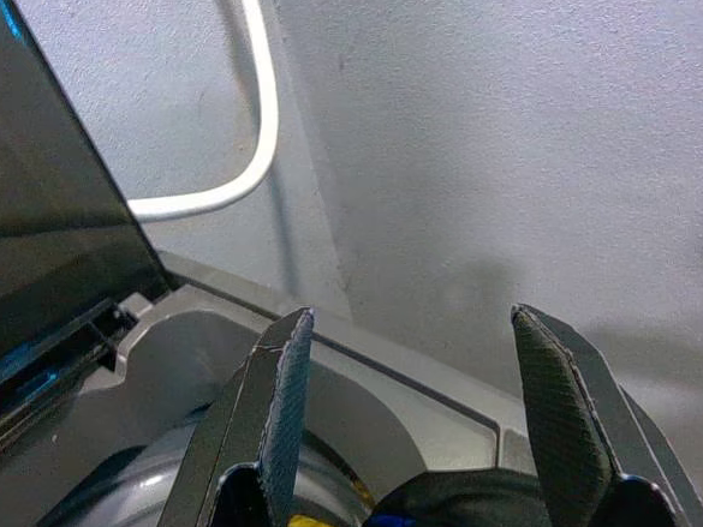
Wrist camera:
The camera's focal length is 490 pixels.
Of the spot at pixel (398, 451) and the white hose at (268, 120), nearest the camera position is the spot at pixel (398, 451).
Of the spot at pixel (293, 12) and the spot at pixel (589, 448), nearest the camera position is the spot at pixel (589, 448).
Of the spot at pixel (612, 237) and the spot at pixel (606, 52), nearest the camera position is the spot at pixel (606, 52).
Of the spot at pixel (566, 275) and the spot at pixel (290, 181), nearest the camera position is the spot at pixel (566, 275).
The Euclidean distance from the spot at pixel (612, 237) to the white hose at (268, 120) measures 37.9 cm.
